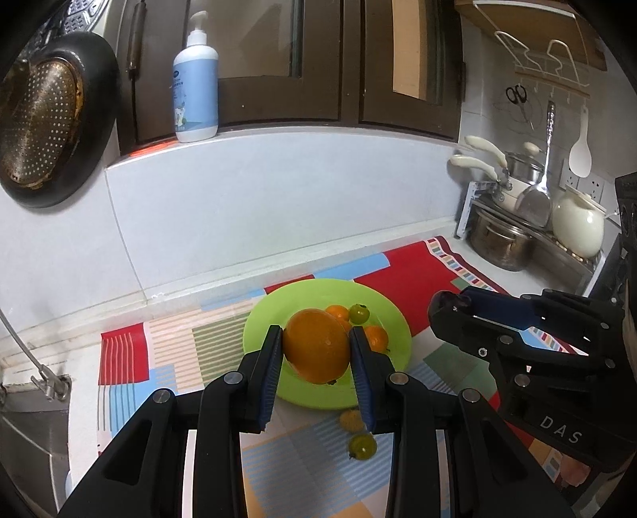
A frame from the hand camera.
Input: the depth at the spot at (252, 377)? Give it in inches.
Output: ~3.2 in
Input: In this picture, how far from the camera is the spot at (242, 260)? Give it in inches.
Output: ~14.3 in
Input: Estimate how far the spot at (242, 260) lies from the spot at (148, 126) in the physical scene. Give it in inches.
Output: ~10.1 in
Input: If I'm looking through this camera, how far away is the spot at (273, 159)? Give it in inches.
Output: ~11.9 in
